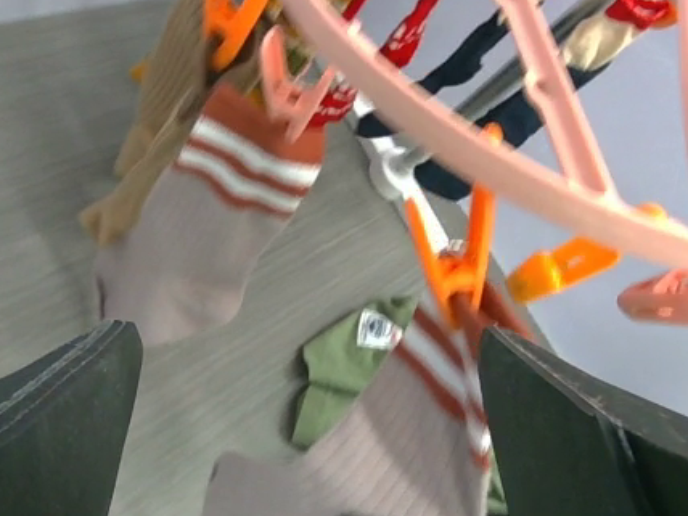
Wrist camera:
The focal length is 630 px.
**Want the striped socks at column 217, row 216 closer to the image centre? Push it from which side, right or left?
A) left
B) right**
A)

**From the viewpoint of someone looking back toward the camera, is the orange peg at column 458, row 264 on their right or left?
A) left
B) right**
A)

**To make the orange peg at column 458, row 264's bounding box enclose the striped socks at column 217, row 216 as well, do you extend it on the left or right side?
A) right
B) left**
B)

